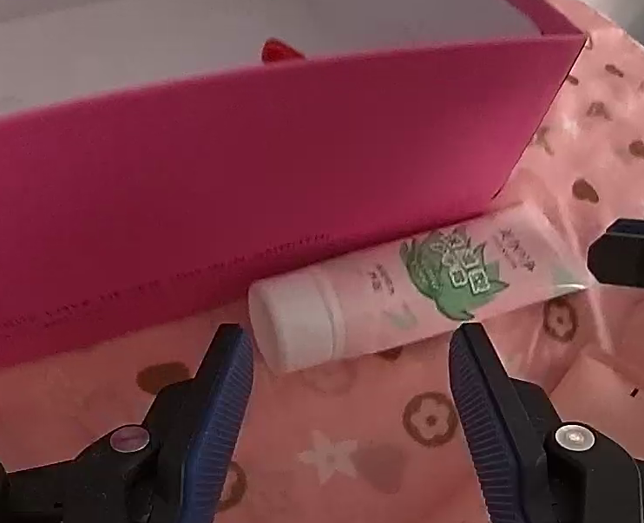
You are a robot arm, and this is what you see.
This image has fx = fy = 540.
Query: How much farther from the viewer is the point at (24, 72) than the point at (238, 233)? Answer in centimeters. A rough figure will do.
Result: 9 centimeters
Query: How much farther from the viewer is the point at (598, 89) than the point at (545, 407)? Answer in centimeters. A rough figure will do.
Result: 25 centimeters
Query: How much farther from the viewer is the point at (480, 199) than the point at (86, 152)? Answer in centimeters. A rough figure will do.
Result: 11 centimeters
Query: How far off is the point at (328, 510) from whoever took this picture? Answer in centimeters. A rough figure will do.
Result: 16 centimeters
